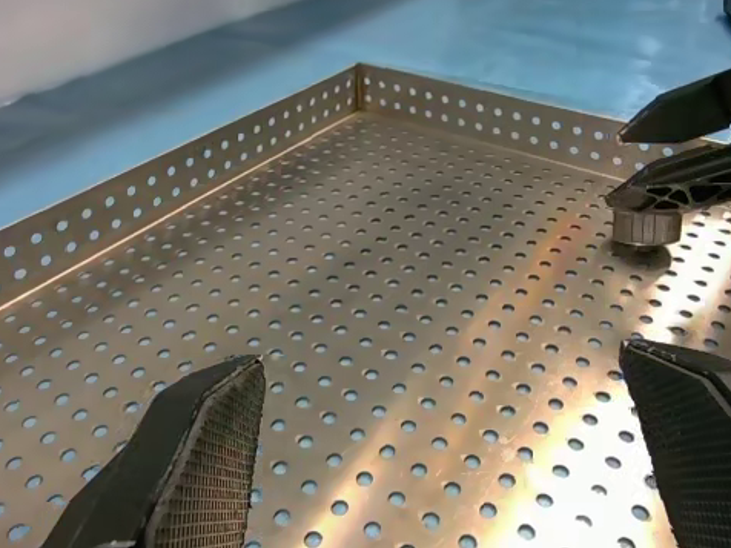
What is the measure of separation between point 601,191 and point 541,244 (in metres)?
0.078

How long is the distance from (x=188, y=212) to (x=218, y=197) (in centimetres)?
2.4

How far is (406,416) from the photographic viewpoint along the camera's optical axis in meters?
0.244

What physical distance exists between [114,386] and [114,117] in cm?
31.1

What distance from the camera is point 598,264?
1.061ft

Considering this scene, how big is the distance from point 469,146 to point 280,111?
138 mm

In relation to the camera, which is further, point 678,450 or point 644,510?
point 644,510

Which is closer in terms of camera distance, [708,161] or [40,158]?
[708,161]

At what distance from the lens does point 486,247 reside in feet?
1.113

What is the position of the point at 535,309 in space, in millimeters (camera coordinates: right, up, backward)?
(84, -18, -297)

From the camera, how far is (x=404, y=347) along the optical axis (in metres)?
0.277

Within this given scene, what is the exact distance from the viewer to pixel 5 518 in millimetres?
220

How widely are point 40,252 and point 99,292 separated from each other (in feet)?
0.128

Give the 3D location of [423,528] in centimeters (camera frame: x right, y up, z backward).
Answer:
(2.0, -8.8, -20.5)

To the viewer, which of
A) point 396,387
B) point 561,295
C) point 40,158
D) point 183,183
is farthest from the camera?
point 40,158

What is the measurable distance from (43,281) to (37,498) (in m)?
0.140

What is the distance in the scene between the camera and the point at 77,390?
26.7 cm

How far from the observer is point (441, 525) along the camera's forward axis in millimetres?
205

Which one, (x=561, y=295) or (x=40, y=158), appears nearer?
(x=561, y=295)

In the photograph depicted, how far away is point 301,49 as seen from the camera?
2.032ft

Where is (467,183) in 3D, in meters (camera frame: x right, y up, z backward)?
(0.068, 0.060, -0.400)

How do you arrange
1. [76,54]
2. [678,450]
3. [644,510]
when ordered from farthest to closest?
[76,54] → [644,510] → [678,450]

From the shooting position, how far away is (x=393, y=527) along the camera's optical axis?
20.5 centimetres
